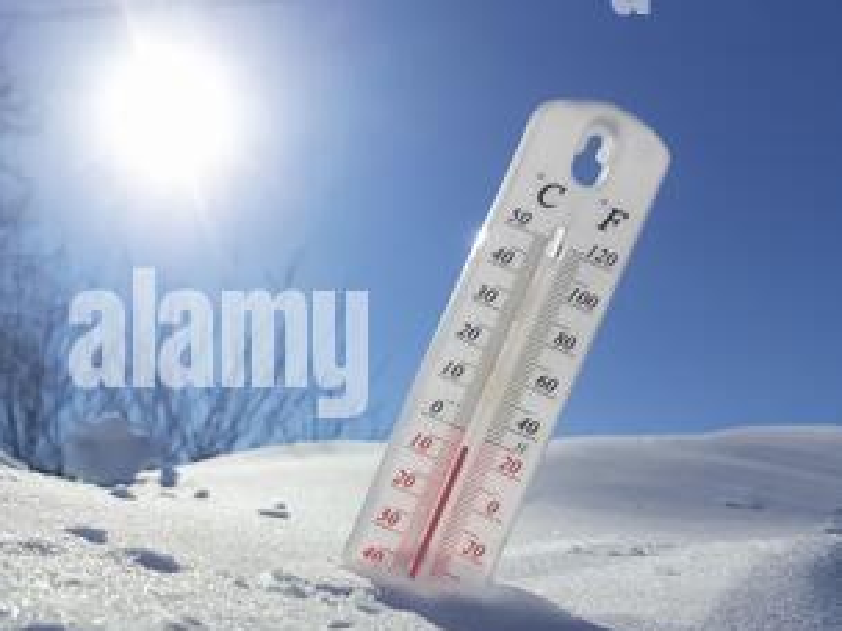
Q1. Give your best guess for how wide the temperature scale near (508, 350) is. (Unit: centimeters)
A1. 5.1 cm

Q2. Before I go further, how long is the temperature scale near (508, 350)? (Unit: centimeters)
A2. 18.5 cm

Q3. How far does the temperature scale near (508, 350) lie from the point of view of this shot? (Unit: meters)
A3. 0.652 m

